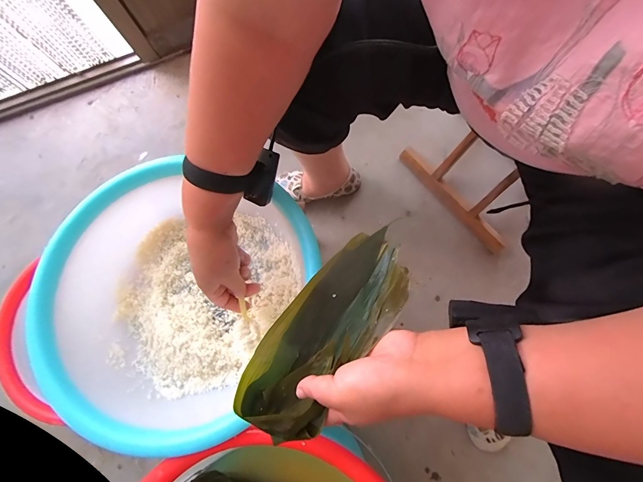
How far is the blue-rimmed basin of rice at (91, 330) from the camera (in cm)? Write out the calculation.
Endpoints: (277, 186), (153, 458)
True span ≈ 41.9 cm
Span in pixels = sqrt((277 - 153)^2 + (458 - 186)^2) = 299 px
Focal length ≈ 320 px
Depth = focal length * true span / span in pixels = 320 * 41.9 / 299 = 44.8 cm
